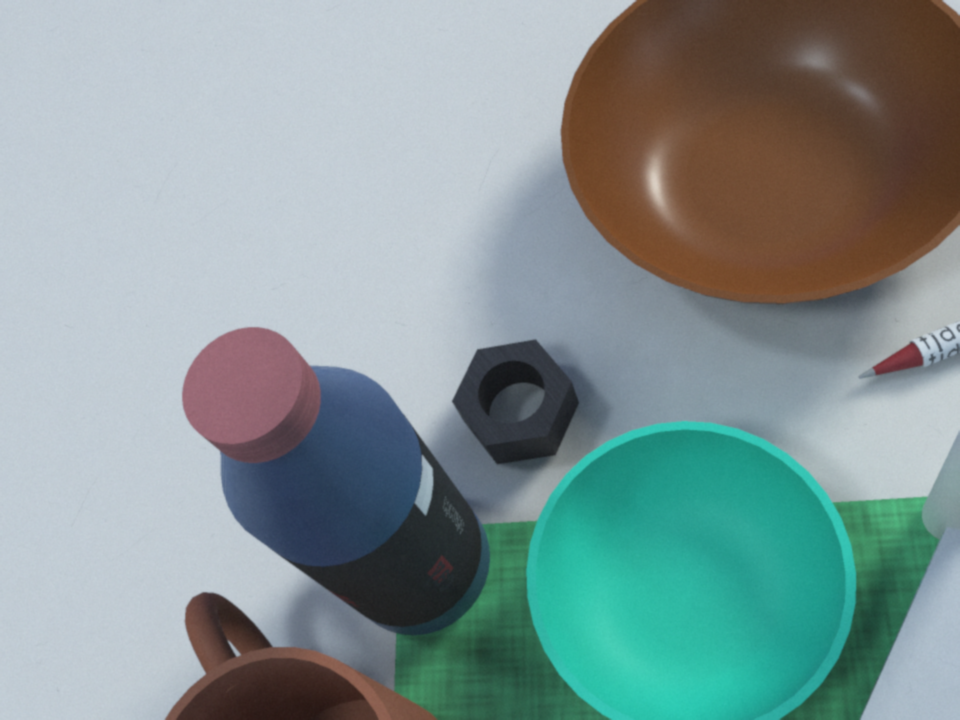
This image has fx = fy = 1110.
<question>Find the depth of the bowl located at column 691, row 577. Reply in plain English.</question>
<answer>About 37cm.</answer>
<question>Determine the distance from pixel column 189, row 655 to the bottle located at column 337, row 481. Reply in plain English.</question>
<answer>It's about 16cm.</answer>
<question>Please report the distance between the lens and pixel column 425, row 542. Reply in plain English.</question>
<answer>It's about 33cm away.</answer>
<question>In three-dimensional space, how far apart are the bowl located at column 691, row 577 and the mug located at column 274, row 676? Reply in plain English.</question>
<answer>I get 14cm.</answer>
